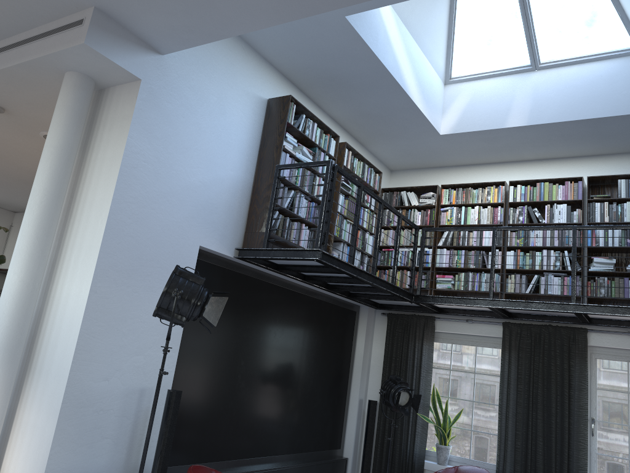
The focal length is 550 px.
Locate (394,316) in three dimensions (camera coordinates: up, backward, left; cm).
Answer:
(-139, -744, -109)

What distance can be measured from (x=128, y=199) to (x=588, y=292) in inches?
197

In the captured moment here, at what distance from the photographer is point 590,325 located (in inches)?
247

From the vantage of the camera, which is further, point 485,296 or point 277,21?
point 485,296

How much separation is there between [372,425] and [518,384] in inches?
75.7

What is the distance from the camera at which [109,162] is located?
13.8 feet

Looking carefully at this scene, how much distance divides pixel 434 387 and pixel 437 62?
3.94m

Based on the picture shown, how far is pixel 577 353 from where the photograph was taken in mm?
6152

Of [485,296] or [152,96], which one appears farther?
[485,296]

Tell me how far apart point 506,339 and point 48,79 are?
5.65 meters

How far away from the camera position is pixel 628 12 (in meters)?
5.53

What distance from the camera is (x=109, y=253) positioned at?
13.2 ft

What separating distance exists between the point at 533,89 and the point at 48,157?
204 inches

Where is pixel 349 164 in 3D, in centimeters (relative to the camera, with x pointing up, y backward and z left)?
(61, -662, -41)

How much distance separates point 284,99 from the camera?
18.3 ft

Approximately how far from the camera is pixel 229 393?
5.25m

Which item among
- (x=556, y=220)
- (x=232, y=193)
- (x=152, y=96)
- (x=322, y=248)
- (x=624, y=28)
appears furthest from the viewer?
(x=556, y=220)

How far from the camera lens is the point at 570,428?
6.01 m

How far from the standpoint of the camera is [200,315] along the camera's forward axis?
372 centimetres

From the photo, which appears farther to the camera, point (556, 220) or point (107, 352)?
point (556, 220)

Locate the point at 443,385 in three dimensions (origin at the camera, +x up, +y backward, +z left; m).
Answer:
(-2.22, -7.07, -1.67)

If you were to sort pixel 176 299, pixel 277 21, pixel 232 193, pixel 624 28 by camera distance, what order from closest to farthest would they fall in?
pixel 176 299
pixel 277 21
pixel 232 193
pixel 624 28

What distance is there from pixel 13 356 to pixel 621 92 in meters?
6.21
